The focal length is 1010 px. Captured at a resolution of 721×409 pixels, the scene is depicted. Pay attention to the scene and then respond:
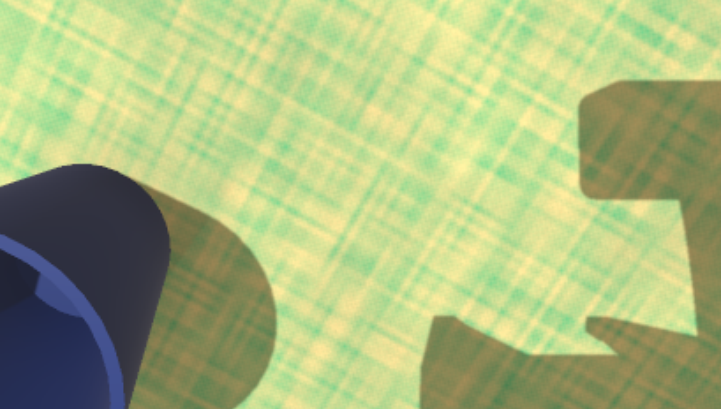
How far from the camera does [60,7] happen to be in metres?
0.30

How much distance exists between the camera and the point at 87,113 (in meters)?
0.30

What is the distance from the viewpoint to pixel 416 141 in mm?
304

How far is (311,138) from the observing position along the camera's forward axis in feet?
1.00

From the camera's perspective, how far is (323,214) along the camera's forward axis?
310 mm

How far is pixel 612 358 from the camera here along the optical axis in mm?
320

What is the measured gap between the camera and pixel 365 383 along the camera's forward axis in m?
0.32

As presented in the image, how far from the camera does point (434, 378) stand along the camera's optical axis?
0.32 meters

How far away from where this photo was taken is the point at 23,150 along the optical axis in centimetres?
30.6

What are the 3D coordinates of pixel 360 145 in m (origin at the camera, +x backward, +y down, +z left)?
(-0.305, -0.017, 0.000)
